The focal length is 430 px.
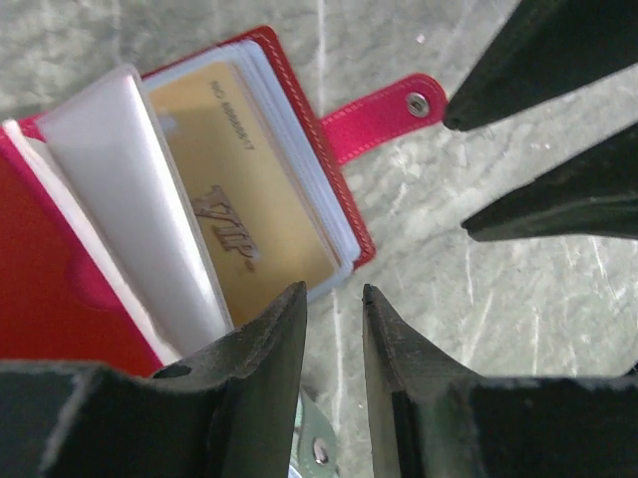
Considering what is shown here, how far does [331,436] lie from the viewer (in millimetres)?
168

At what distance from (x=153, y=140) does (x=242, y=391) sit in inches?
3.29

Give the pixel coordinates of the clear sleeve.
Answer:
(130, 189)

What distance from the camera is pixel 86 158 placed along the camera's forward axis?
129 mm

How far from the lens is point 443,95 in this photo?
151 millimetres

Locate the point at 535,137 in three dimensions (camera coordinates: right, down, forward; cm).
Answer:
(11.8, -5.5, 22.5)

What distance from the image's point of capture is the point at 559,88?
11.3cm

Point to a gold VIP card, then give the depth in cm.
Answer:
[239, 209], 15.3 cm

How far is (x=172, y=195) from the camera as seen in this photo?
12.8 centimetres

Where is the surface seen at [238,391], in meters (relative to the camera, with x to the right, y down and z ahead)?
(-0.012, 0.023, 0.064)

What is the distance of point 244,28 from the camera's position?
0.543 ft

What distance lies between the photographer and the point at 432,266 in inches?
8.26

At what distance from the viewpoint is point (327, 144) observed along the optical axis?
17.7cm

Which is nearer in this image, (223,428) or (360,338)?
(223,428)

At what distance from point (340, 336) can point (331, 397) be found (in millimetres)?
29

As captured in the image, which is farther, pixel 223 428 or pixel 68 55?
pixel 68 55

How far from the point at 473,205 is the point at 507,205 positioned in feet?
0.39

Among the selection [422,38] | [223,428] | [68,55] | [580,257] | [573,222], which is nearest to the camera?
[223,428]

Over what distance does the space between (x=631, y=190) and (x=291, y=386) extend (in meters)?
0.09
